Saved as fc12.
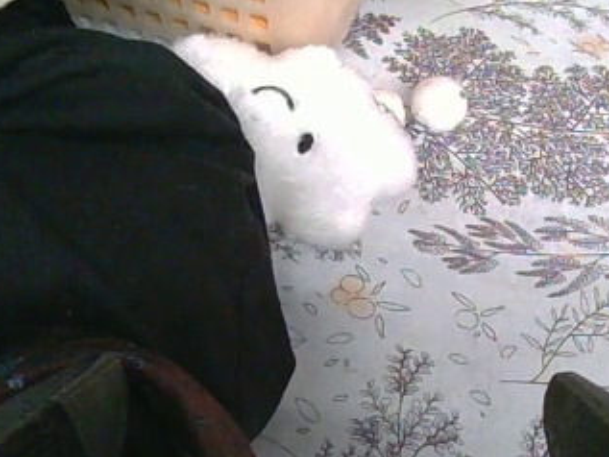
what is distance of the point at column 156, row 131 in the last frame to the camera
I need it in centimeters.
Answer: Estimated at 19.7 cm.
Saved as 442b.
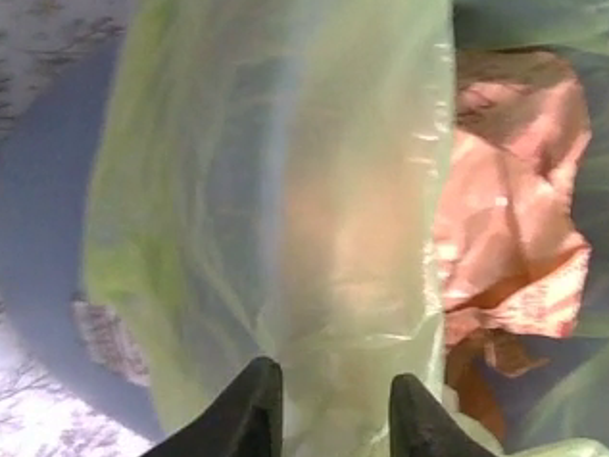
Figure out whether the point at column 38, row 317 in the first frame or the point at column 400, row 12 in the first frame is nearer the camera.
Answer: Closer: the point at column 38, row 317 in the first frame
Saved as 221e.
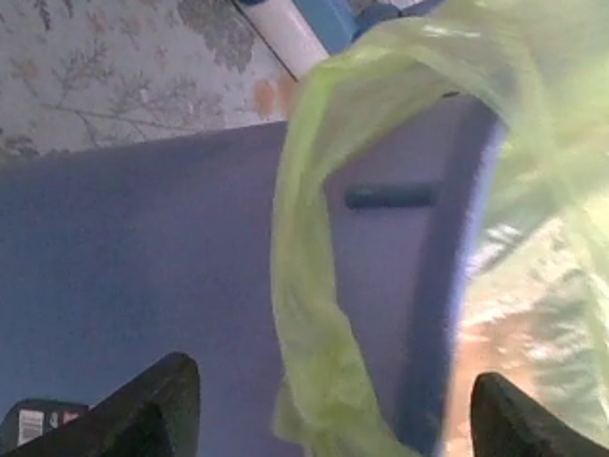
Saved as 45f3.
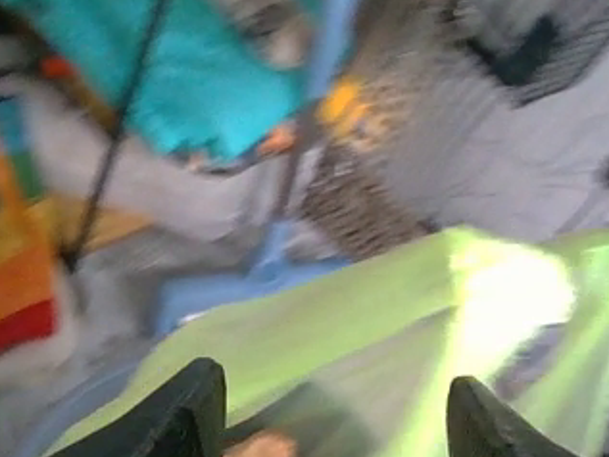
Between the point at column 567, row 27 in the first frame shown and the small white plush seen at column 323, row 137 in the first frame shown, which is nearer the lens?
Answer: It's the small white plush seen at column 323, row 137 in the first frame shown.
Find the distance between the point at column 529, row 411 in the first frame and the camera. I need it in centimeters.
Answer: The camera is 24.5 cm from the point at column 529, row 411 in the first frame.
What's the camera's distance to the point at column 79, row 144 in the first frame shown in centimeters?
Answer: Looks like 18.8 cm.
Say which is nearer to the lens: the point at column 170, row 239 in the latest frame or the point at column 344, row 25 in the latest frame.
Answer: The point at column 344, row 25 in the latest frame is in front.
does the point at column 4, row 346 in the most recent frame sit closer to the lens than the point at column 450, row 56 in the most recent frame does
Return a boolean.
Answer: true
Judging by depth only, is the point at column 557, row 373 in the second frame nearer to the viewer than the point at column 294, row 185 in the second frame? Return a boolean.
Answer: false
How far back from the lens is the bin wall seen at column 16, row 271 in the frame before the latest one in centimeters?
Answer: Estimated at 23.7 cm.
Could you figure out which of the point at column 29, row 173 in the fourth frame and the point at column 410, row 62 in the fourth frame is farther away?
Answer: The point at column 410, row 62 in the fourth frame sits farther back.
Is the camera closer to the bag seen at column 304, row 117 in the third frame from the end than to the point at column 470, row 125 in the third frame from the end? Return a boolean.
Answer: true
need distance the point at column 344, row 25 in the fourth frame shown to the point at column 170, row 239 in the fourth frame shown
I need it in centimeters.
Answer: Roughly 31.1 cm in a straight line.
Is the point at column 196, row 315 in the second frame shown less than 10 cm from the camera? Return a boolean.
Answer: false
